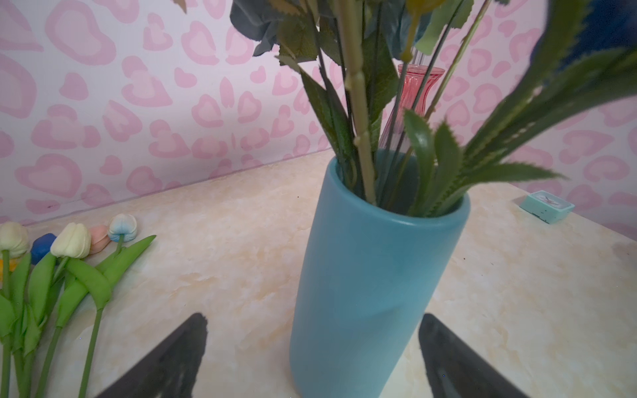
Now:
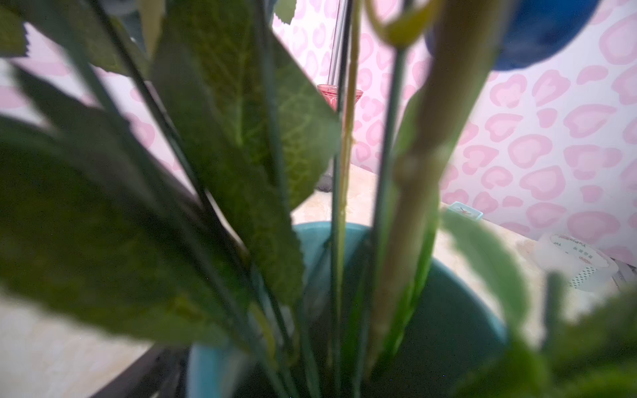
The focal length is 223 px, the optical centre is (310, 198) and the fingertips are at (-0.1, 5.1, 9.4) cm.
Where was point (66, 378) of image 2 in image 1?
[218, 253]
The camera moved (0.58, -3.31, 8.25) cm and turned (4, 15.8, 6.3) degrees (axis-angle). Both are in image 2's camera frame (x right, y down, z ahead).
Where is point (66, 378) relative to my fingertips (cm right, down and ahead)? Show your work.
Same point in image 1: (218, 253)
Lens distortion: small
With the camera's turn undone = (218, 253) rotated by (-4, -15.8, -6.3) degrees = (141, 297)
Parallax in y = 297 − 378 = -81 px
Pixels from centre = 297 − 198 = 99 px
Depth = (focal length × move down − pixels from centre × move ahead) / parallax = (223 × (-3.31) − 99 × 8.25) / (-81) = (-738.13 − 816.75) / (-81) = -1554.88 / (-81) = 19.2 cm
Right of the camera ≈ -21.1 cm
Down from the camera ≈ 14.6 cm
Offset = (right, down, depth) − fingertips = (-21.1, 14.6, 19.2) − (-0.1, 5.1, 9.4) = (-21.0, 9.5, 9.8) cm
Between the fingers? no
